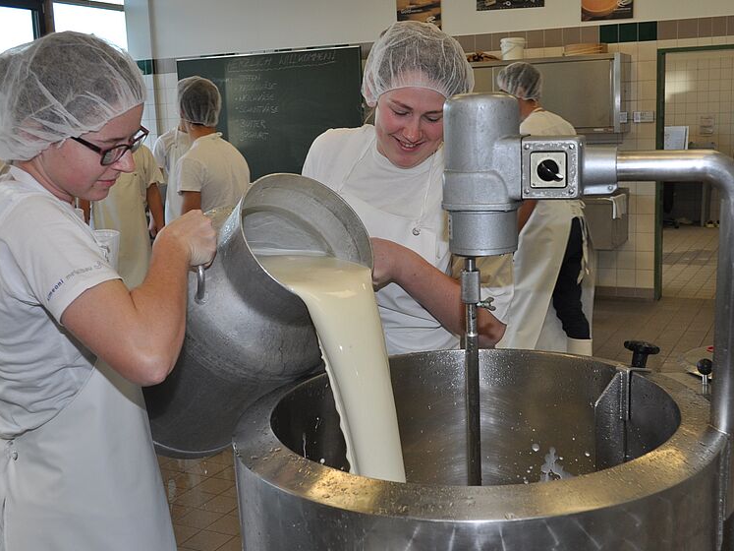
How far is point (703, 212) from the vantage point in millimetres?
10845

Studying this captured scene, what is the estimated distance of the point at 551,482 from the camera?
35.3 inches

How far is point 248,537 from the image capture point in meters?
1.04

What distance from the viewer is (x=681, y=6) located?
577 centimetres

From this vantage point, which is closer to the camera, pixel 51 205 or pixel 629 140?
pixel 51 205

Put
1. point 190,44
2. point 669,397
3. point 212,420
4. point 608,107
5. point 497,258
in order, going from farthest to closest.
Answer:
point 190,44, point 608,107, point 497,258, point 212,420, point 669,397

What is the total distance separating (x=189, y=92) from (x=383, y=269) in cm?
327

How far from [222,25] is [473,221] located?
701cm

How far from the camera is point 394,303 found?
6.00 ft

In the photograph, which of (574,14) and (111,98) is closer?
(111,98)

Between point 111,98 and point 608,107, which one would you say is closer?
point 111,98

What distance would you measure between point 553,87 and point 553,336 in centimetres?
230

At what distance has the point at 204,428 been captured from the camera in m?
1.39

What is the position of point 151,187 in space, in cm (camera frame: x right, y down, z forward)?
(-127, -52, 498)

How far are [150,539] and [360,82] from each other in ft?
18.8

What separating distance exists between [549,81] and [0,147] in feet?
16.9

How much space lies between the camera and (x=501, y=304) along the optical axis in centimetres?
184

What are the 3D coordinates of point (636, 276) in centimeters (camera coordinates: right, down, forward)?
(206, 1, 636)

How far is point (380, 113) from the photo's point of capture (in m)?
1.84

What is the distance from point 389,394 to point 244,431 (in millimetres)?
272

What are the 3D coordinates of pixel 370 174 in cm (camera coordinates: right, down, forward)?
(1, -23, 192)

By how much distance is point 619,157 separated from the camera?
922 millimetres

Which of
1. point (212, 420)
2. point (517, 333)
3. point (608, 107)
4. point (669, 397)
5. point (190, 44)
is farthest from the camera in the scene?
point (190, 44)
